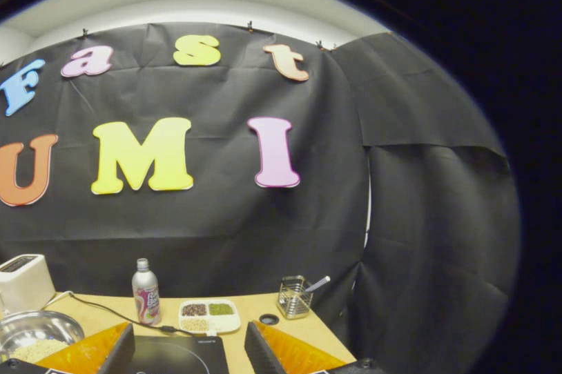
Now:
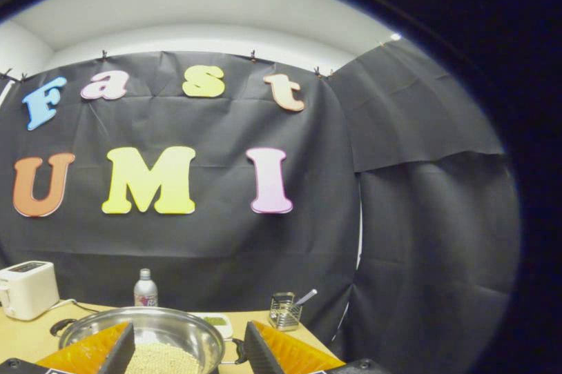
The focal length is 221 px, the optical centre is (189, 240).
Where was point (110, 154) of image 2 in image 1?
[96, 130]
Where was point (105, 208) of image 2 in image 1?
[95, 188]
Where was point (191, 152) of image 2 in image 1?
[186, 123]
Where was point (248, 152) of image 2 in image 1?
[250, 122]
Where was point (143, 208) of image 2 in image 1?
[136, 185]
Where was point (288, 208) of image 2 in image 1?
[295, 181]
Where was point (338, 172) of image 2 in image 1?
[346, 145]
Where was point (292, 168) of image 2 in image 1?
[298, 140]
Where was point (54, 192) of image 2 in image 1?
[38, 177]
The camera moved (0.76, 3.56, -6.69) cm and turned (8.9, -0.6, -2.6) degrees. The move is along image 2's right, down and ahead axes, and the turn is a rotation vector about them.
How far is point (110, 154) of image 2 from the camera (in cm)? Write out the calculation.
Match in image 1: (96, 130)
Lens distortion: too large to triangulate
Depth ≈ 80.5 cm
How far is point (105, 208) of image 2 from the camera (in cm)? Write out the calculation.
Match in image 1: (95, 188)
Lens distortion: too large to triangulate
Depth ≈ 81.3 cm
